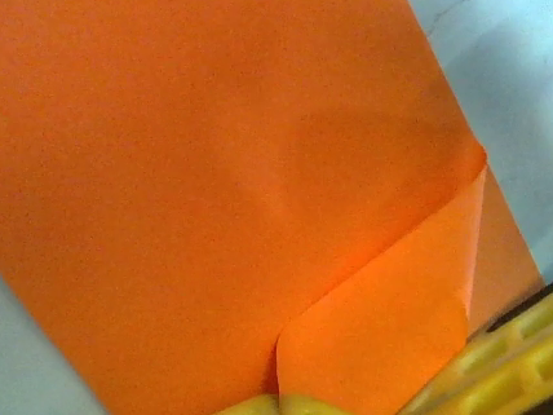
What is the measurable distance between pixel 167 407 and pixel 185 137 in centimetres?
4.7

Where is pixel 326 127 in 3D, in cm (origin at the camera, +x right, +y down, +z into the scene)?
(1.0, -1.6, 10.4)

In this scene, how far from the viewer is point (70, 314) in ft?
0.261

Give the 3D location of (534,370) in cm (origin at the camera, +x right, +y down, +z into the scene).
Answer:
(4.4, 2.8, 8.5)

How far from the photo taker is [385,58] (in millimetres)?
112

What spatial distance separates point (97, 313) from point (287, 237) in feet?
0.122

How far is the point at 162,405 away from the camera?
3.35 inches

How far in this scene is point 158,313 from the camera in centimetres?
8.6

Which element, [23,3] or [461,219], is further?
[461,219]

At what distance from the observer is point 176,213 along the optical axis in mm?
89

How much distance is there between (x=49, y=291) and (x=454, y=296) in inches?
3.34

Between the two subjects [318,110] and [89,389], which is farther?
[318,110]

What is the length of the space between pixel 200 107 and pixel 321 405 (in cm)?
5.6

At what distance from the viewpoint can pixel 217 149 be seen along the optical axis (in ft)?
0.304

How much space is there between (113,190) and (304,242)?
0.037 metres

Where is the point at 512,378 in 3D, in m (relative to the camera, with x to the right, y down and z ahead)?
(0.041, 0.030, 0.087)

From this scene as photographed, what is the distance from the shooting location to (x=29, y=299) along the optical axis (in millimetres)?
77

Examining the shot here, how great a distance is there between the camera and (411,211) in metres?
0.112

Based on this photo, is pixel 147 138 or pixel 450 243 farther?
pixel 450 243

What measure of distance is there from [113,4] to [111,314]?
5.2 cm

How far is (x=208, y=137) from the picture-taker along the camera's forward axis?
0.302 ft
